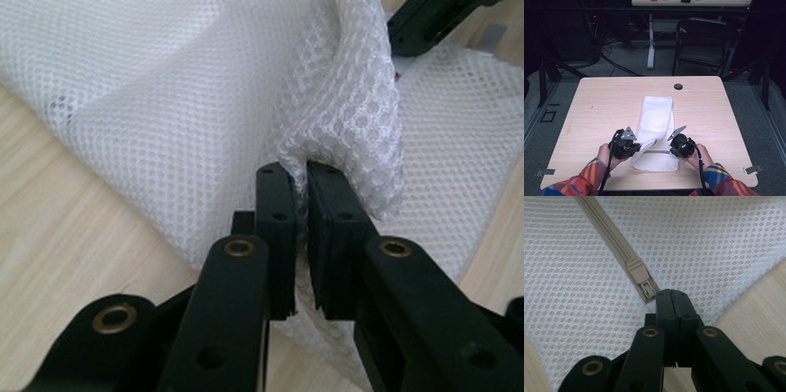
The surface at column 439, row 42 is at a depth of 20 centimetres.
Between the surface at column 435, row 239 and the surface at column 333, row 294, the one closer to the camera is the surface at column 333, row 294.
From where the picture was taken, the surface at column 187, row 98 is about 18 centimetres away.
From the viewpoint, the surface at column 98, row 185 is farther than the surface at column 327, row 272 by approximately 10 centimetres.
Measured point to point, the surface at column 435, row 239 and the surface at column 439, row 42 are 11 centimetres apart.
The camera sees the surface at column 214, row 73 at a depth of 19 centimetres.
